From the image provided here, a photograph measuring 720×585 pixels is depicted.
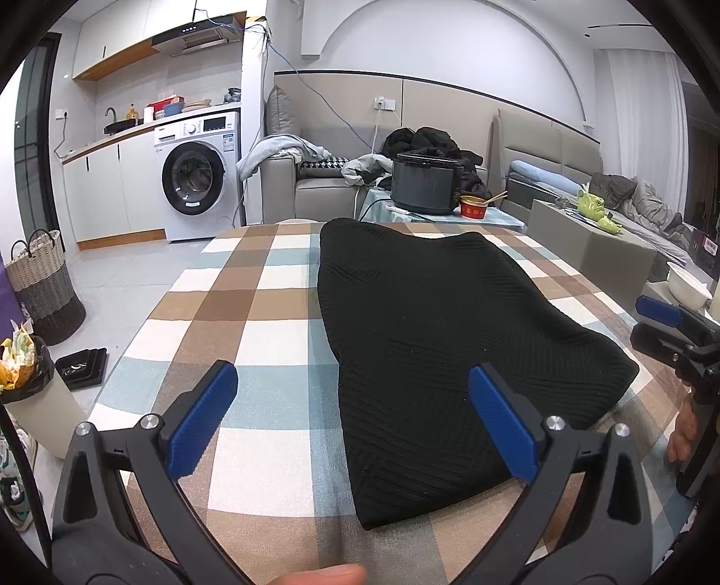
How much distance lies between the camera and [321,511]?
0.436 feet

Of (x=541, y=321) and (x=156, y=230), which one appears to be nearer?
(x=541, y=321)

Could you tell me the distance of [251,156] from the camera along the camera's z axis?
137.3 centimetres

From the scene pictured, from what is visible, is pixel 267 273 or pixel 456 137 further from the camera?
pixel 456 137

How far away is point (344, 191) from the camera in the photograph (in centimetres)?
157.6

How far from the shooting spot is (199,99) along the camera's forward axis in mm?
1713

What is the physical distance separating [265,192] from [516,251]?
4.577ft

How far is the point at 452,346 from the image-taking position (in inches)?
10.67

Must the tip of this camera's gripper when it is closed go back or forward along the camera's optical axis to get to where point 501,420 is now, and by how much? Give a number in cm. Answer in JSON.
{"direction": "back", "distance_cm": 4.9}

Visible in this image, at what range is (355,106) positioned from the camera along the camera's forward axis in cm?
207.6

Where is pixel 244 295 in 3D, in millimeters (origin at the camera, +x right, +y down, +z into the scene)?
(-142, 15, 344)

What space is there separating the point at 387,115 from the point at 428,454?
2610 mm

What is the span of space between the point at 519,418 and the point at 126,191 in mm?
2458

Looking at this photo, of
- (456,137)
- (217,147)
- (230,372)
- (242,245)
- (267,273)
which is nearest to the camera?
(230,372)

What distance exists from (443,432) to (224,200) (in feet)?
6.249

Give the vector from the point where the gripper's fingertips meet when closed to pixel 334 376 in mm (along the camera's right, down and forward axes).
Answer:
(-16, 47, 106)

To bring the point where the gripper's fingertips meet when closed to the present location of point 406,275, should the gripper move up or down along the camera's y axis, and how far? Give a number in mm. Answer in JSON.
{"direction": "up", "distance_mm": 48}

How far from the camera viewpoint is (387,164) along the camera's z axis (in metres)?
1.551

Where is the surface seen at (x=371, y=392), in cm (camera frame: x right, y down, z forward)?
(1.5, 9.0, 21.9)

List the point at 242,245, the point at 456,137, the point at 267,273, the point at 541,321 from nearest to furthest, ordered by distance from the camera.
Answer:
the point at 541,321, the point at 267,273, the point at 242,245, the point at 456,137

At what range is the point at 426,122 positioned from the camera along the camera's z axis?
2.274 m

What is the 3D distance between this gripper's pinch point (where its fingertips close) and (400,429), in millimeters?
102

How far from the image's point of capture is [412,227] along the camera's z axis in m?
0.635

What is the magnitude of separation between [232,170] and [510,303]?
70.08 inches

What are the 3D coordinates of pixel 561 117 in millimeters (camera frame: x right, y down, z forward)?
(2608, -2078, 2229)

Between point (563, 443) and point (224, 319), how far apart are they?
1.060ft
